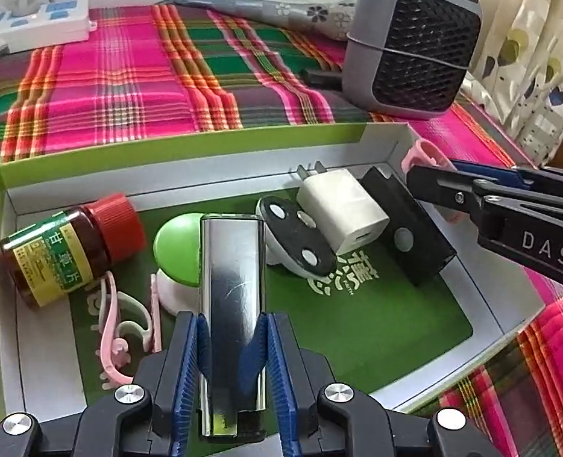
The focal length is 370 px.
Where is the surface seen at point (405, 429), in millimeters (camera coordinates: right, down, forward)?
(29, 44, 70)

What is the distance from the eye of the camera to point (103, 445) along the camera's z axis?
0.06 m

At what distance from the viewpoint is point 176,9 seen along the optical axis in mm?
371

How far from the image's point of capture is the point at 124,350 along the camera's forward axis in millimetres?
114

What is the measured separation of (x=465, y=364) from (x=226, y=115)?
0.21 m

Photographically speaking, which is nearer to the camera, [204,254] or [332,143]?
[204,254]

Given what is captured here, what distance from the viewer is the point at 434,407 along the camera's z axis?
0.15 metres

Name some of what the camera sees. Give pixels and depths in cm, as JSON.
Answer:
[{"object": "green-rimmed box", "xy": [1, 203], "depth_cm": 12.7}, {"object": "silver metal bar", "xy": [230, 275], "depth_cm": 10.9}]

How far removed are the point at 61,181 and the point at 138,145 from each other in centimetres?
4.1

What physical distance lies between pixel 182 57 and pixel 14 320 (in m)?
0.26

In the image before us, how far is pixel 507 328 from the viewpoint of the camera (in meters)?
0.18

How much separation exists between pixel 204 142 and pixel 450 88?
228 mm

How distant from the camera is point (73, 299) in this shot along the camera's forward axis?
13.3 centimetres

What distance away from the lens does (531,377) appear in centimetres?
16.9

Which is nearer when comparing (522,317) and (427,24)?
(522,317)

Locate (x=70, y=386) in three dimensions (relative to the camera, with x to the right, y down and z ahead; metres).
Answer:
(-0.076, 0.059, 0.112)

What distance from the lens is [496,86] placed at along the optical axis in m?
0.49

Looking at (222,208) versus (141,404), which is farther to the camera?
(222,208)
